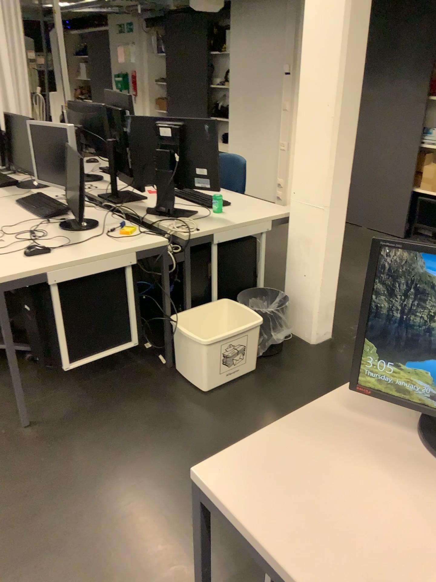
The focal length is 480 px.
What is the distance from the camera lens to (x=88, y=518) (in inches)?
68.2

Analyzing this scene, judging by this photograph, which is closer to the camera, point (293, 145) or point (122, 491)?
point (122, 491)

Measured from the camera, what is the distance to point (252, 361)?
2.55 metres

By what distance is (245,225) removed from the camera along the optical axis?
8.64 ft

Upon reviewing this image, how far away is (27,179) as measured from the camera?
3361 mm

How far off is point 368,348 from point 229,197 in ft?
6.96

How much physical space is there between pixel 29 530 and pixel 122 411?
0.68 metres

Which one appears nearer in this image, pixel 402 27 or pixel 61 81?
pixel 402 27

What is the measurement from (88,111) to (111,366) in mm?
1794

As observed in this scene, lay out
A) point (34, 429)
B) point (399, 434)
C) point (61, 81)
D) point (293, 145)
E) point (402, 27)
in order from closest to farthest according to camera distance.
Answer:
point (399, 434), point (34, 429), point (293, 145), point (402, 27), point (61, 81)

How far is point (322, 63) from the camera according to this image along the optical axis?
90.4 inches

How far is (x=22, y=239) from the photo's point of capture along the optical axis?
2338mm

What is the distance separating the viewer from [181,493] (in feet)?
6.00

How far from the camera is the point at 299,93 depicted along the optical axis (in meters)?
2.46

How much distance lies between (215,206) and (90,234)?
804 mm

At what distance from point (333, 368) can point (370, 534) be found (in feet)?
5.97

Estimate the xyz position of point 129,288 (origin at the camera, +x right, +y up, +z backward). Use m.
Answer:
(-0.42, -0.02, -2.34)

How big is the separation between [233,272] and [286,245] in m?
0.35

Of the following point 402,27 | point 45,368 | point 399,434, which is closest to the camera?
point 399,434

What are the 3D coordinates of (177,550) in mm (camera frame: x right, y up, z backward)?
(-134, -888, -1621)

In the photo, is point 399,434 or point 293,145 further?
point 293,145

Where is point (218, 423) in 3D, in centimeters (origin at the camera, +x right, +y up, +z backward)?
(0, -63, -222)

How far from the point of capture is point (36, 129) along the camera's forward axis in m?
2.81
